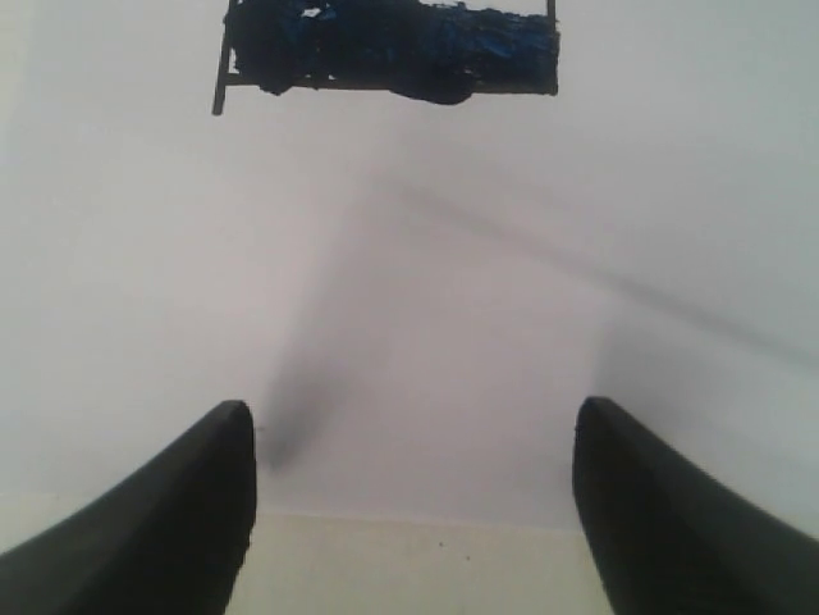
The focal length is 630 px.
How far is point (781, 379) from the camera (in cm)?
12.9
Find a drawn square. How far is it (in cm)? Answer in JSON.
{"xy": [390, 46], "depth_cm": 15.6}
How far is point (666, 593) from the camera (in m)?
0.083
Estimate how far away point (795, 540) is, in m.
0.073
